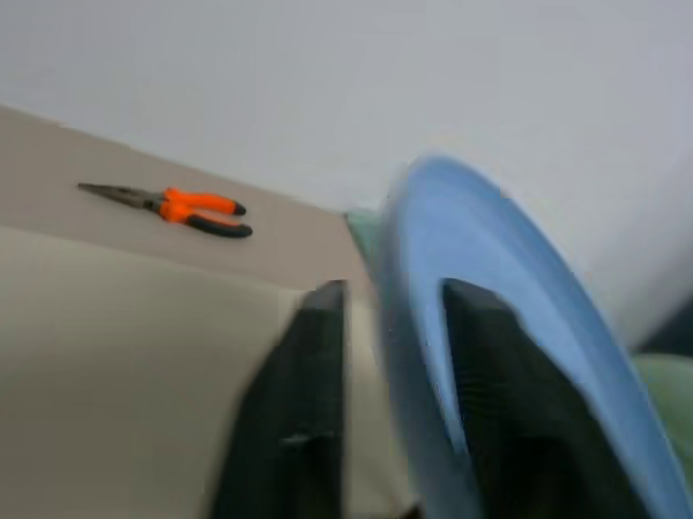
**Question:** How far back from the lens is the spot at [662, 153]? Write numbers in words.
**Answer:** thirty-one inches

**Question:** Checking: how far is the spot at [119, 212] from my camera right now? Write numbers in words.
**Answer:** sixteen inches

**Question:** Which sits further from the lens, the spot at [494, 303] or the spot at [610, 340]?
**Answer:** the spot at [610, 340]

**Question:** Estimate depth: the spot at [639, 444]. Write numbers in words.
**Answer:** eight inches

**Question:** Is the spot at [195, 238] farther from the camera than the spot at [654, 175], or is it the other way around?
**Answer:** the spot at [654, 175]

